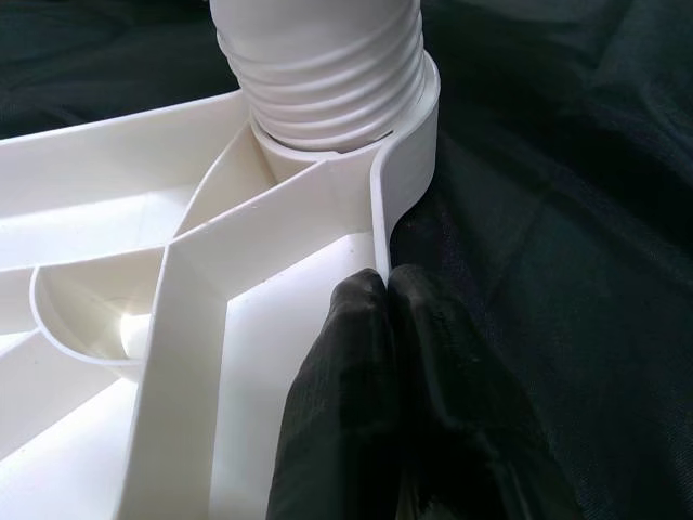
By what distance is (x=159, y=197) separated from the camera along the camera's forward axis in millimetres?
198

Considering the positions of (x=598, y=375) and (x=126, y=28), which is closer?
(x=598, y=375)

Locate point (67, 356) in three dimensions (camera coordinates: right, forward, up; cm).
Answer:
(-8.8, 13.6, -3.1)

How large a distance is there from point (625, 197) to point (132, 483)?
0.156m

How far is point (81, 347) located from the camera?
0.138 meters

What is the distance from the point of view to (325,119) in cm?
11.8

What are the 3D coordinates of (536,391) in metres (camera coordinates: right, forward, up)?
(0.049, 0.115, -0.035)

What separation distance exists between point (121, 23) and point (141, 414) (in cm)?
25.5

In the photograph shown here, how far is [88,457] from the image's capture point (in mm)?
138

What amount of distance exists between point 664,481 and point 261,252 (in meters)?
0.126

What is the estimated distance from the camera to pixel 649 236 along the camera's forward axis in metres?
0.130

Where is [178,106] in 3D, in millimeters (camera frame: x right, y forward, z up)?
(-68, 173, 60)

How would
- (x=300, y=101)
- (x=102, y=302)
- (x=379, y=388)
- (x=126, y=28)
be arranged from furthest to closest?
1. (x=126, y=28)
2. (x=102, y=302)
3. (x=300, y=101)
4. (x=379, y=388)

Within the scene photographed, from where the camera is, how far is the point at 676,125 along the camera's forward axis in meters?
0.144

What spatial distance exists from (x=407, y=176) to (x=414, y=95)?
2.4 cm

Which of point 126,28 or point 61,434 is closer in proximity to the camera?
point 61,434

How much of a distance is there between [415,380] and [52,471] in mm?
137

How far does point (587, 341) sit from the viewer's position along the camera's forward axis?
0.392ft

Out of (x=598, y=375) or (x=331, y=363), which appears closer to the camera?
(x=331, y=363)

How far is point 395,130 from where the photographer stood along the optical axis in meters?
0.129

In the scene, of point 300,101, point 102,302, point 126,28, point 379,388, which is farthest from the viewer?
point 126,28

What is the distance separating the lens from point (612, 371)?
114 millimetres

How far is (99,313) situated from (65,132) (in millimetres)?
80
